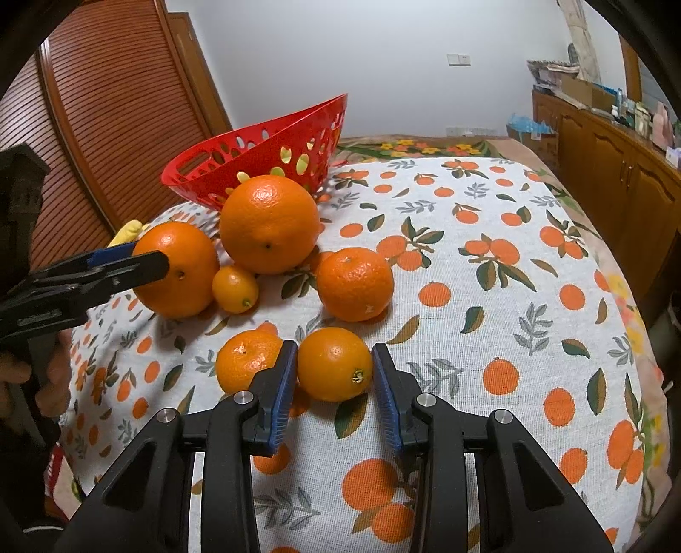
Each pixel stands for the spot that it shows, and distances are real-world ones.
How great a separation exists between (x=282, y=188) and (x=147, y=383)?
0.19m

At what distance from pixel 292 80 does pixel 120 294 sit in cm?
210.2

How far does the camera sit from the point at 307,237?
18.0 centimetres

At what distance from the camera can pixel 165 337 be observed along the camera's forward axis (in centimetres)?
19.5

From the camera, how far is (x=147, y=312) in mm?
232

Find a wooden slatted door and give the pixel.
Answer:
[107,128]

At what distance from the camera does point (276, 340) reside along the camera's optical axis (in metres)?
0.13

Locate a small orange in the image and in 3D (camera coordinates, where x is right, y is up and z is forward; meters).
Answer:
(334, 366), at (0.000, -0.035, 0.106)

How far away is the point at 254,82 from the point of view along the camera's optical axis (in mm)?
1644

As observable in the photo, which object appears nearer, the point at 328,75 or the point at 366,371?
the point at 366,371

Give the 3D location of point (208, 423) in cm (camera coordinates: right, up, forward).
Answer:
(-3.8, -4.3, 6.5)

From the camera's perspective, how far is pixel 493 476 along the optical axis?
4.7cm

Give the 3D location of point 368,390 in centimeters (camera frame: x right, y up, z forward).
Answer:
(1.8, -5.6, 12.6)

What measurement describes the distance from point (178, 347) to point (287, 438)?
0.12m

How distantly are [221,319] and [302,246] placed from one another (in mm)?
87

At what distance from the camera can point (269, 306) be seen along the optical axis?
0.619ft

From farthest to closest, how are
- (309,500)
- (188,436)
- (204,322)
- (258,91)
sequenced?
(258,91) > (204,322) > (309,500) > (188,436)

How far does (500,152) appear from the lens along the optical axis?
2.905 feet

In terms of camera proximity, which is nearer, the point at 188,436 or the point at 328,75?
the point at 188,436

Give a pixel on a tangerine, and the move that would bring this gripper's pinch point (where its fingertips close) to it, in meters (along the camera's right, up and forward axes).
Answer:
(356, 283), offset (0.011, 0.036, 0.009)
